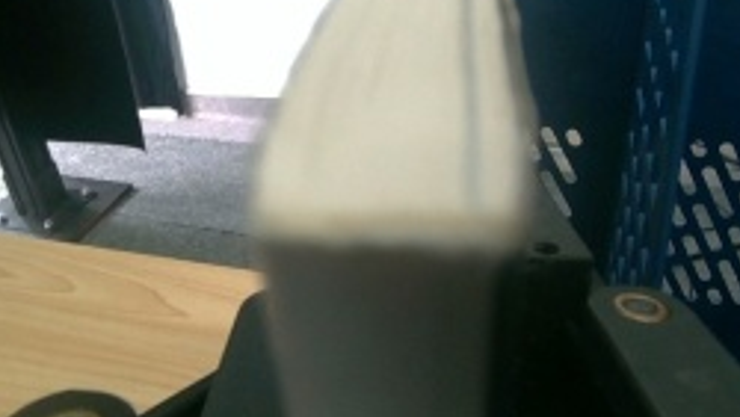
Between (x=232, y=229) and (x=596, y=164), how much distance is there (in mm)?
1295

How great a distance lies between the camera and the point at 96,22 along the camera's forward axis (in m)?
1.32

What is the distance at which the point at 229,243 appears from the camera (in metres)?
1.46

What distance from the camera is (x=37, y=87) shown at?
1421 mm

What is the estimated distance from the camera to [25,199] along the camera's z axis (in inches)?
60.07

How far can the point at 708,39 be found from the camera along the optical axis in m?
0.23

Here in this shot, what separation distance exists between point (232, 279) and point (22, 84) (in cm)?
125.8

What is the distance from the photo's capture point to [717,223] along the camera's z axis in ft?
0.91

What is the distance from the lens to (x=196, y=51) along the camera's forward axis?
6.263 ft

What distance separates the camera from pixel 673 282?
0.30m

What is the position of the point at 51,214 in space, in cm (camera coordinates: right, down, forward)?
(-76.9, 1.3, 155.8)

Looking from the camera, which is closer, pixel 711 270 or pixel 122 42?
pixel 711 270

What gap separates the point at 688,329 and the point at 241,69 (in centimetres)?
193.2

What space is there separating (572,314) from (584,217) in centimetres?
21.6

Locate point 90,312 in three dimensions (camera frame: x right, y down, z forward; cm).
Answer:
(-17.2, 6.3, 40.0)

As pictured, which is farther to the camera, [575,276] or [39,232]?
[39,232]

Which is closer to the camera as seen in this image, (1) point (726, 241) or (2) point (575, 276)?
(2) point (575, 276)
